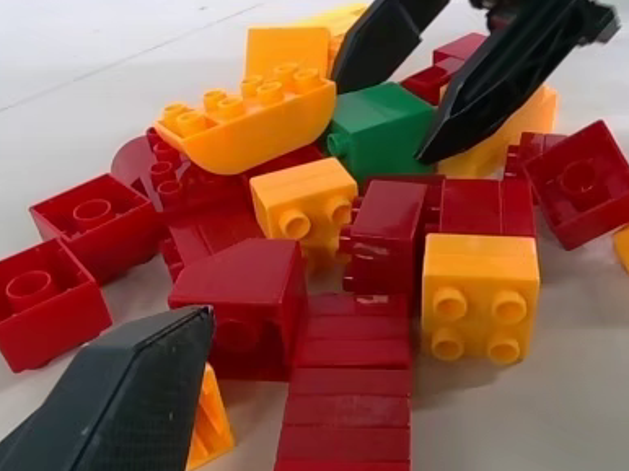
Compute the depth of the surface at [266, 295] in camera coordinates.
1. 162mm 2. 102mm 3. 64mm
1

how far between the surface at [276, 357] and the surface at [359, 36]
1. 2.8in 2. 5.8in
2

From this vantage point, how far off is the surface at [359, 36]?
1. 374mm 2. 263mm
2

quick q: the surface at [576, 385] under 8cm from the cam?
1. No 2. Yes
1

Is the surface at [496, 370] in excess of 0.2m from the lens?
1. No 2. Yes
1

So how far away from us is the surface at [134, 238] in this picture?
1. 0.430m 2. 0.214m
2

